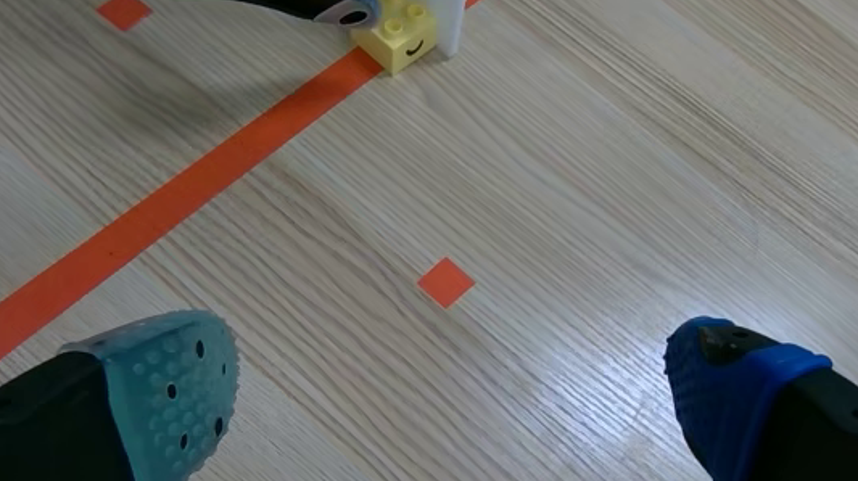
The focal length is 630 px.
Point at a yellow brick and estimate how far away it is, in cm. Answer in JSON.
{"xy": [401, 37], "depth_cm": 32.1}
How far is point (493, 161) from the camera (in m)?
0.328
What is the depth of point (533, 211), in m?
0.321
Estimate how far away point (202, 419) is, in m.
0.111
